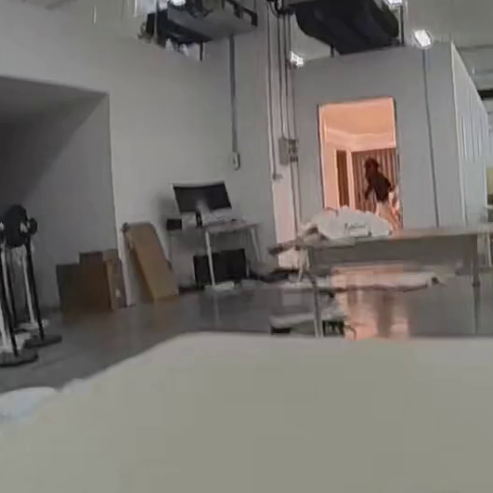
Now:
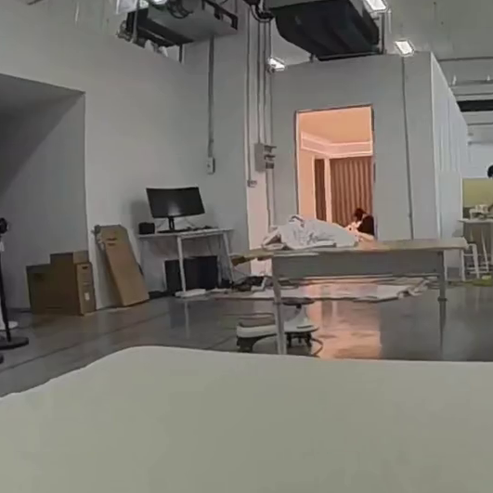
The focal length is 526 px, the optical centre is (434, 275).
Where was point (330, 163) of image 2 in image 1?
[353, 155]
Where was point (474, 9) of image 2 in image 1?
out of view
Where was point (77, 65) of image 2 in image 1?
[99, 67]
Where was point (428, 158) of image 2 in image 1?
[451, 146]
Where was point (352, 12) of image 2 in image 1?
[371, 5]
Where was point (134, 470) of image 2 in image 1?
[214, 448]
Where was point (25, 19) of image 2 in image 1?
[46, 23]
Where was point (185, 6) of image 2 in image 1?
[204, 6]
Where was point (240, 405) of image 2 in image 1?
[304, 386]
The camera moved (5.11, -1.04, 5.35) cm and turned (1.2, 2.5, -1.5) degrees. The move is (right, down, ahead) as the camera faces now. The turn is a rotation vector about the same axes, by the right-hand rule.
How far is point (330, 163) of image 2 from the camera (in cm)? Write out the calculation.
In image 1: (353, 155)
Lens distortion: small
Without the rotation = (353, 155) rotated by (-1.2, -2.5, 1.5) degrees = (333, 163)
Disparity in x = 333 - 330 = 3 px, too small to triangulate
Estimated depth ≈ 779.0 cm
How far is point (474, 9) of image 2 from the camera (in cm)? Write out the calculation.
In image 1: out of view, so can't triangulate
Estimated depth ≈ 828.2 cm
